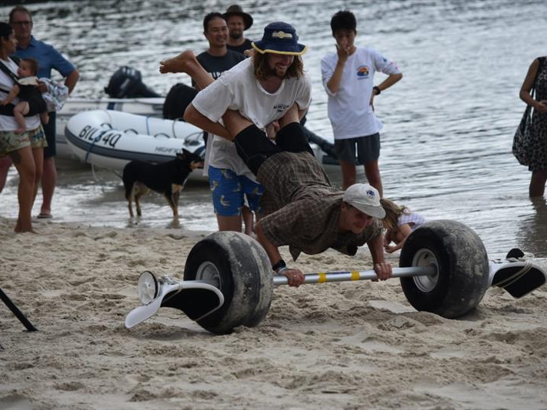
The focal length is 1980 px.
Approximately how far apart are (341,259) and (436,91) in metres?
21.0

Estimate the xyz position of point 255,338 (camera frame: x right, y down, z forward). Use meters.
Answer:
(-0.10, 0.73, 10.87)

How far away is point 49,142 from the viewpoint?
20023mm

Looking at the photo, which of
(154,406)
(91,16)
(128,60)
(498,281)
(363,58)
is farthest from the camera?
(91,16)

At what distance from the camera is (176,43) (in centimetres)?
5835

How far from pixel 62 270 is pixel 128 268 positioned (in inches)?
24.1

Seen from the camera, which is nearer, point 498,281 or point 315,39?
point 498,281

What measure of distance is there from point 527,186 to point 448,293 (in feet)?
33.1

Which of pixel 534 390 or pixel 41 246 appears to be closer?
pixel 534 390

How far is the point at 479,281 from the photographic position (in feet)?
37.7

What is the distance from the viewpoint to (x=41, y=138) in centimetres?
1855

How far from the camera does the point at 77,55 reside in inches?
2187

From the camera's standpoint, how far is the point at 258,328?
37.2 ft

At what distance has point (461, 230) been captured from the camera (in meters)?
11.6

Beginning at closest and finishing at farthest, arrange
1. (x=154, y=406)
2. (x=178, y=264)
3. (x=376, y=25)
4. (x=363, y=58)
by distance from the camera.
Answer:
1. (x=154, y=406)
2. (x=178, y=264)
3. (x=363, y=58)
4. (x=376, y=25)

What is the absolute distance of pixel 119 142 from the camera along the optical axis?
84.7 ft

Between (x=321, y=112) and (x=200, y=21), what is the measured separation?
120ft

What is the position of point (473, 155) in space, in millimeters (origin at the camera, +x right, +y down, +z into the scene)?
(2587, -647, 25570)

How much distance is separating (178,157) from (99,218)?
112cm

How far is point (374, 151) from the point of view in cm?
1872

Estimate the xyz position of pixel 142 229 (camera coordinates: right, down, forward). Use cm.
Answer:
(-130, 25, 1969)

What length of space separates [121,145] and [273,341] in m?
15.2

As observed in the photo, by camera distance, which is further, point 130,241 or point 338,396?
point 130,241
